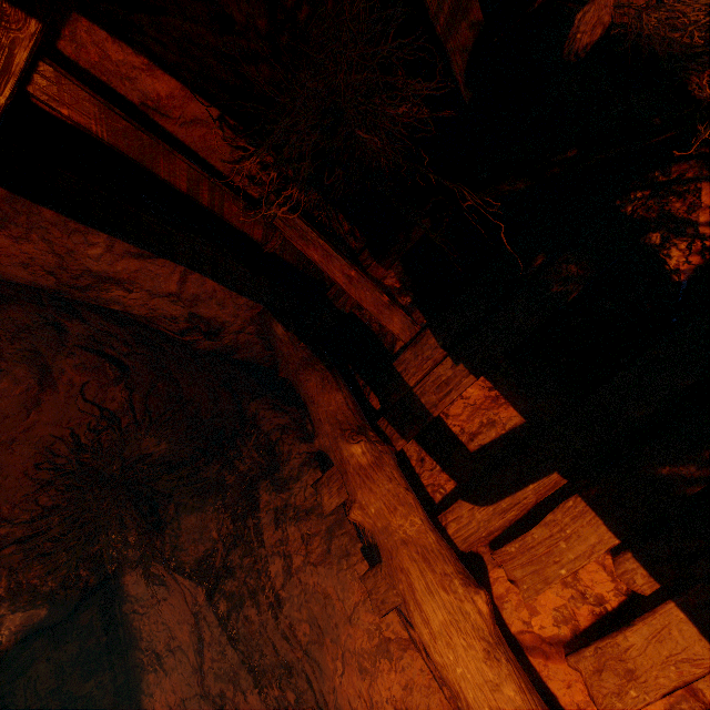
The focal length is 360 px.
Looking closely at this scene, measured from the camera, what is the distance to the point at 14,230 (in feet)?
6.48

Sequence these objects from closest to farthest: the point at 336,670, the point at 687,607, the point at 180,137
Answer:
1. the point at 687,607
2. the point at 180,137
3. the point at 336,670

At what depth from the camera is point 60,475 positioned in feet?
9.45

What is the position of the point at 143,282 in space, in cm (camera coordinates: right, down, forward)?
(-150, -51, 251)

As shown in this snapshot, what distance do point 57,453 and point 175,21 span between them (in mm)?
3007

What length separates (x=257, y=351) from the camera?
3496 millimetres

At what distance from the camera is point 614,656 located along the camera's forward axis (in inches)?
61.5

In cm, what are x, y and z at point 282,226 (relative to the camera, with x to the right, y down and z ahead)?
(-48, -84, 233)

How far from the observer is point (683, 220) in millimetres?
2021

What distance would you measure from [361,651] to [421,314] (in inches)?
92.9

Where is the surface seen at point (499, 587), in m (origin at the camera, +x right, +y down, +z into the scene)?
(0.79, 1.27, 1.94)

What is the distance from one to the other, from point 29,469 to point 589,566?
380cm

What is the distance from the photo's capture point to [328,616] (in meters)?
2.63

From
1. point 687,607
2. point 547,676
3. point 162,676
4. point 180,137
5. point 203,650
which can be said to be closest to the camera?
point 687,607

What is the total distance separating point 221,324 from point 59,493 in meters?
1.92

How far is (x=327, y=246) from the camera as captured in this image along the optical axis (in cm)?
238

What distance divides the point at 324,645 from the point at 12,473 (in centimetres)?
265

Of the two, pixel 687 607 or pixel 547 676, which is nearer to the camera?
pixel 687 607

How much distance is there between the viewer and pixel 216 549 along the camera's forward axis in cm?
338

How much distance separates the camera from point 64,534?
310cm

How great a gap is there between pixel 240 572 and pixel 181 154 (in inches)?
130

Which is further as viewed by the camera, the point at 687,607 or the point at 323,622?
the point at 323,622

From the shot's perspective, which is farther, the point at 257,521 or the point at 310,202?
the point at 257,521
